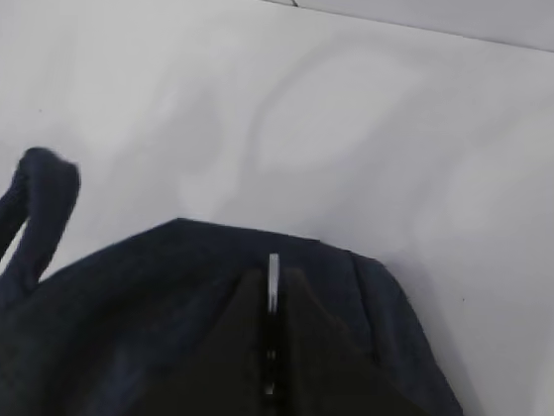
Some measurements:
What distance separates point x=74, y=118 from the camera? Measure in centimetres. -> about 48.5 centimetres
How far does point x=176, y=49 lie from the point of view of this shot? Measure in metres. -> about 0.440 metres
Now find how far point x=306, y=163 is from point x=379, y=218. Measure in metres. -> about 0.066 metres
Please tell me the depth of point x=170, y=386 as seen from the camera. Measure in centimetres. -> about 7.2 centimetres
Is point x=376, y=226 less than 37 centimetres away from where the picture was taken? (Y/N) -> Y
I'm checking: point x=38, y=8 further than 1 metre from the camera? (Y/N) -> N
